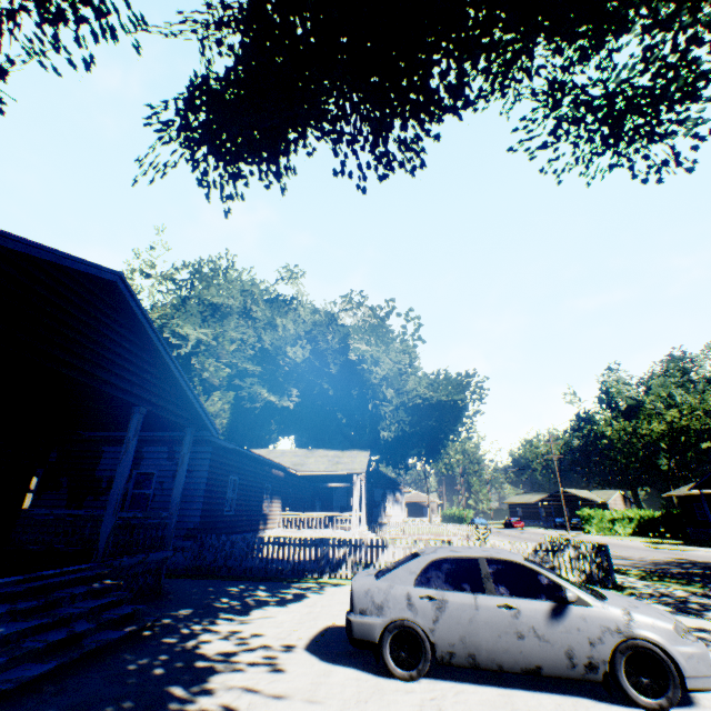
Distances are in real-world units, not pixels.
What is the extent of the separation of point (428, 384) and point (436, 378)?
92cm

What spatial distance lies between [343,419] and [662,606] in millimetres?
20991

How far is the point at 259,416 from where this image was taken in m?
39.7

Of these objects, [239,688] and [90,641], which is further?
[90,641]

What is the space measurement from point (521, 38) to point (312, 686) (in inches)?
762

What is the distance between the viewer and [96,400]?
333 inches

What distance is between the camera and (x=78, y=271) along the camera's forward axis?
23.4 ft

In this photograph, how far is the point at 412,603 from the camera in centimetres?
530

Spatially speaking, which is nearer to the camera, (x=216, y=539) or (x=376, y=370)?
(x=216, y=539)

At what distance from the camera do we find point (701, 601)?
32.1 feet

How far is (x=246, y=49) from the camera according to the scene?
35.8 feet

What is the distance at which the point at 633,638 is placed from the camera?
183 inches

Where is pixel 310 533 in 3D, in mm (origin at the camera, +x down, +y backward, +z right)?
(11042, -22016, -2786)

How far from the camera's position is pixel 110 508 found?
314 inches

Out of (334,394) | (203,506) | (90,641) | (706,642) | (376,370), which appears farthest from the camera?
(334,394)

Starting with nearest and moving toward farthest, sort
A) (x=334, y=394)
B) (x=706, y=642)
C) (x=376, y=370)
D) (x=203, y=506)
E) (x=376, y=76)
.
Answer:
(x=706, y=642), (x=376, y=76), (x=203, y=506), (x=376, y=370), (x=334, y=394)

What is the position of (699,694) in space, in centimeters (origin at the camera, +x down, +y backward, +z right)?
(453, -475, 459)

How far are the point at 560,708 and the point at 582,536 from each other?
43985 millimetres

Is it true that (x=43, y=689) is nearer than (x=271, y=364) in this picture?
Yes

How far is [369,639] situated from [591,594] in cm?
326

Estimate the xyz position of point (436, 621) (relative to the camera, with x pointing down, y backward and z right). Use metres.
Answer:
(3.84, -5.14, 1.16)

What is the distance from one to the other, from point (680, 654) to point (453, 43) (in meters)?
14.7

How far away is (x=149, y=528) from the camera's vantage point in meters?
9.24
